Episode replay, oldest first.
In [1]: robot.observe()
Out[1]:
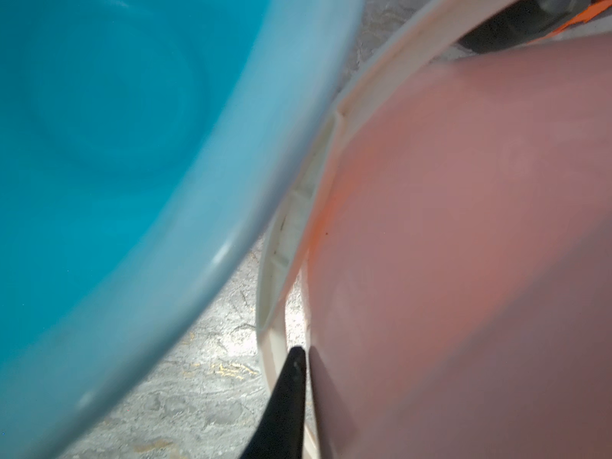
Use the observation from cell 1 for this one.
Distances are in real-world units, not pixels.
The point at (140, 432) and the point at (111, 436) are 2 cm apart.
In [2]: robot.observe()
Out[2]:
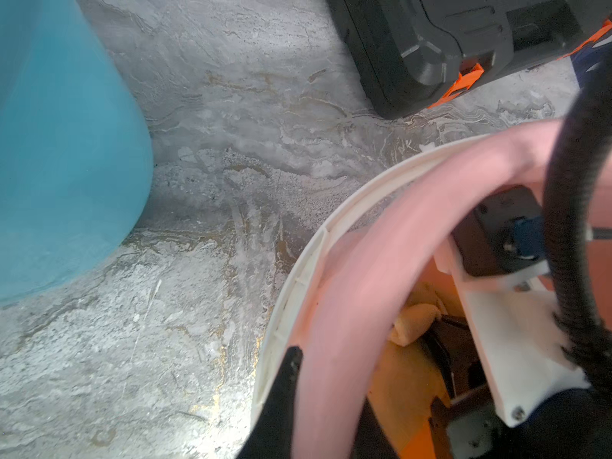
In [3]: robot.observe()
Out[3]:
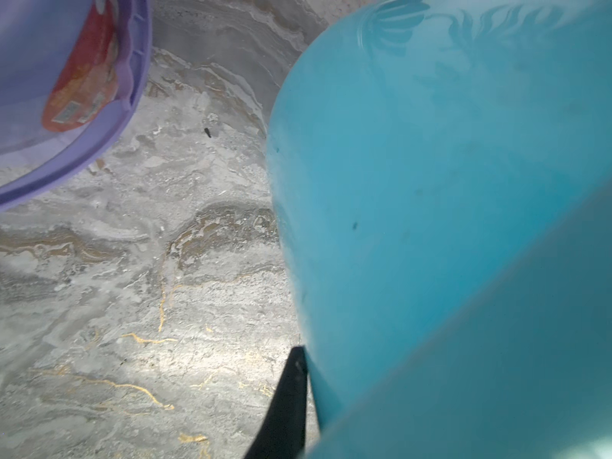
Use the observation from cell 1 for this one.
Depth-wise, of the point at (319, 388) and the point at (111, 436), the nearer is the point at (319, 388).
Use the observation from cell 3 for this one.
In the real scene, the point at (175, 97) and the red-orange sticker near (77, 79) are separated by 11 cm, point to point.
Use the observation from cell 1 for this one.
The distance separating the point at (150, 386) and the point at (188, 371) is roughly 3 cm.
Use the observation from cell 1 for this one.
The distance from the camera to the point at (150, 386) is 21 cm.
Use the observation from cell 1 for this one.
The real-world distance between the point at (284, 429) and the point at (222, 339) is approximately 17 cm.
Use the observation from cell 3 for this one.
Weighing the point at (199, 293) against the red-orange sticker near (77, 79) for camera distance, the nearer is the red-orange sticker near (77, 79).
